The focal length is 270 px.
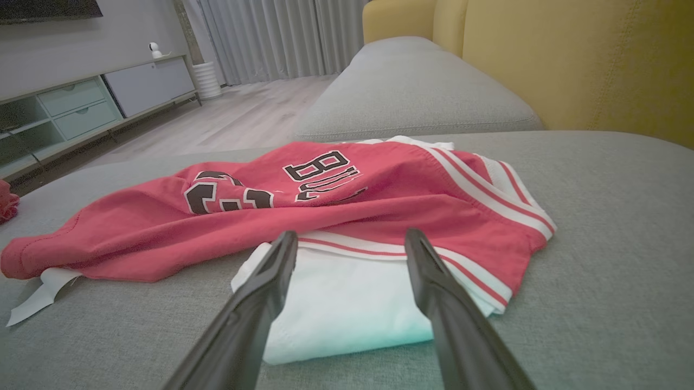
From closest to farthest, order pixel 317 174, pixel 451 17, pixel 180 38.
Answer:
pixel 317 174, pixel 451 17, pixel 180 38

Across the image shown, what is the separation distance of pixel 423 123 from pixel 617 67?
0.31 meters

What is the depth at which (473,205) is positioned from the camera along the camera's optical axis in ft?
0.68

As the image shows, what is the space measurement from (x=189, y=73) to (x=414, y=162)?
10.690ft

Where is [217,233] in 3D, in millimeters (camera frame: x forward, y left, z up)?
(210, 103, -13)

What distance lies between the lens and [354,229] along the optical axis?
0.657ft

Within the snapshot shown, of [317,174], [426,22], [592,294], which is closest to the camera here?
[592,294]

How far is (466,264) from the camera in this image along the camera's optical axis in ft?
0.53

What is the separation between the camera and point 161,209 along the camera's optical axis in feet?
0.80

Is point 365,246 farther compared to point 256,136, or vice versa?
point 256,136

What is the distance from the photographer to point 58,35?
69.22 inches

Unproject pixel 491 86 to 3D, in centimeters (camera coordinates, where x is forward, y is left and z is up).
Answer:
(65.1, -35.5, 32.3)

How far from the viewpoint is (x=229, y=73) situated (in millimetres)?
3614

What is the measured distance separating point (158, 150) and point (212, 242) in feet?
6.50

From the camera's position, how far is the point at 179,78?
2.50 m

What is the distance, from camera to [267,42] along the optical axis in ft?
10.93

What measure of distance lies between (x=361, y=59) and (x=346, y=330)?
1.49m

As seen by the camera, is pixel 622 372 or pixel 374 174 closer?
pixel 622 372

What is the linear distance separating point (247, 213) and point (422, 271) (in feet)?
0.56

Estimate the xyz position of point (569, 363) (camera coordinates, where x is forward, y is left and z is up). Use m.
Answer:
(0.130, -0.112, -0.074)

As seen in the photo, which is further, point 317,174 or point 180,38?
point 180,38

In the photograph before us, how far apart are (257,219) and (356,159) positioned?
11.5 cm

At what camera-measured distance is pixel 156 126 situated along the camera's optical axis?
2.31m
